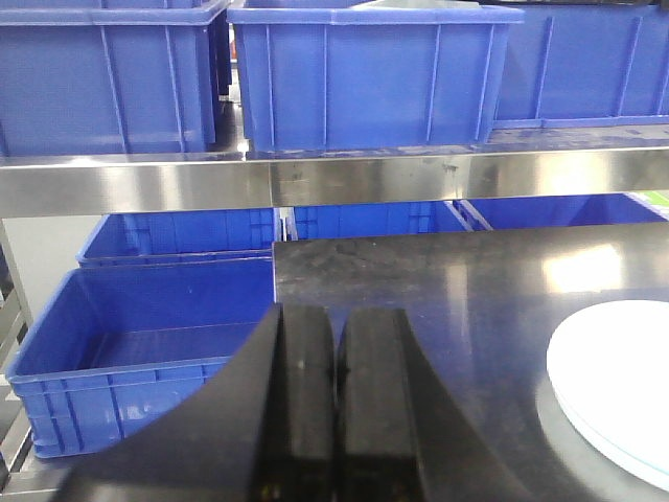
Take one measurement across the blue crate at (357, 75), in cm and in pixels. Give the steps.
Real size ≈ 31.9 cm
Opposite edges: (239, 75), (501, 75)
Size in pixels = 501 − 239 = 262 px
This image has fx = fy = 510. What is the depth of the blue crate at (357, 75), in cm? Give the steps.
Distance = focal length × real size ÷ size in pixels = 510 × 31.9 ÷ 262 = 62.1 cm
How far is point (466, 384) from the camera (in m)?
0.404
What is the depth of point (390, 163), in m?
0.596
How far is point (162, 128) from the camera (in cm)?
60.6
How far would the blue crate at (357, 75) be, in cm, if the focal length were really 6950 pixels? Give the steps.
Distance = focal length × real size ÷ size in pixels = 6950 × 31.9 ÷ 262 = 846.2 cm
